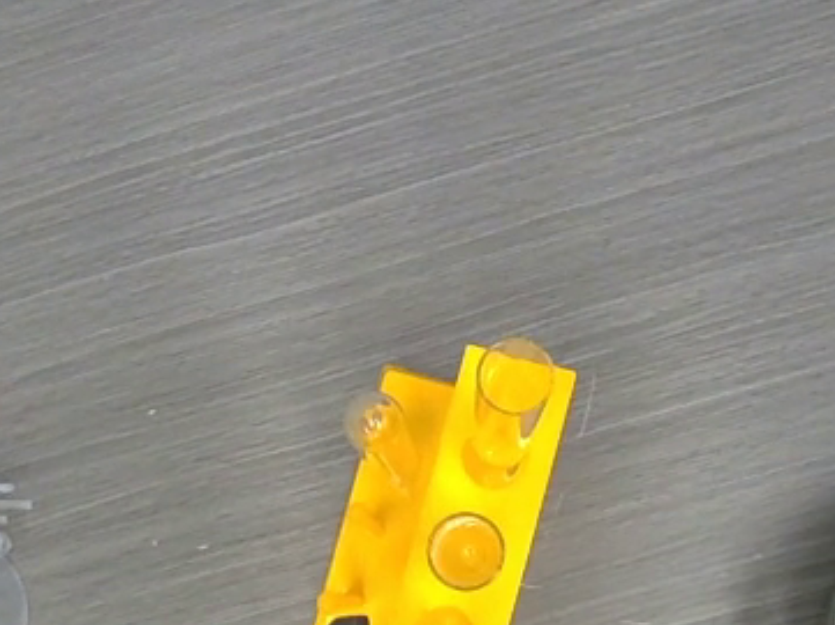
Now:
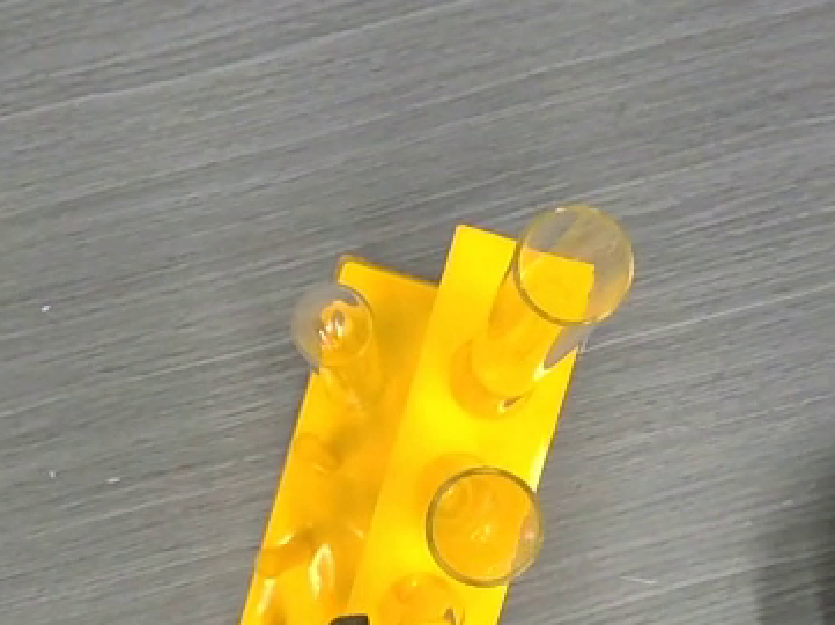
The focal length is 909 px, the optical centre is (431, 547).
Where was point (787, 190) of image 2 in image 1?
[745, 302]
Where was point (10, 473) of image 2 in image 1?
[122, 543]
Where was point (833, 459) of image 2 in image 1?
[795, 519]
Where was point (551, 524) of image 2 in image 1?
[559, 576]
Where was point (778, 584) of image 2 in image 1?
[753, 624]
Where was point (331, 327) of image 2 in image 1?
[373, 423]
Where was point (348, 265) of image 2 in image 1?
[388, 372]
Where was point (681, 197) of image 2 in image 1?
[657, 311]
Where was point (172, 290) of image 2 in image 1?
[250, 396]
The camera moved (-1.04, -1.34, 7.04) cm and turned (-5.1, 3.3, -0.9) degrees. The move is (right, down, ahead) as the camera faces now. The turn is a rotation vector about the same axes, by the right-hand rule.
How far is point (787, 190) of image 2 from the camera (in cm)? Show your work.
In image 1: (745, 302)
Lens distortion: small
Without the rotation = (745, 302) rotated by (5.1, -3.3, 0.9) degrees = (700, 223)
Shift in x = 700 − 787 = -87 px
Pixels from centre = 700 − 431 = 269 px
Depth = (focal length × move right − pixels from centre × move ahead) / shift = (909 × (-1.04) − 269 × 7.04) / (-87) = (-945.36 − 1893.76) / (-87) = -2839.12 / (-87) = 32.6 cm
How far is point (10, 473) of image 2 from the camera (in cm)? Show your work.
In image 1: (122, 543)
Lens distortion: small
Without the rotation = (122, 543) rotated by (5.1, -3.3, 0.9) degrees = (61, 455)
Shift in x = 61 − 10 = 51 px
Pixels from centre = 61 − 431 = -370 px
Depth = (focal length × move right − pixels from centre × move ahead) / shift = (909 × (-1.04) − (-370) × 7.04) / 51 = (-945.36 − (-2604.8)) / 51 = 1659.44 / 51 = 32.5 cm
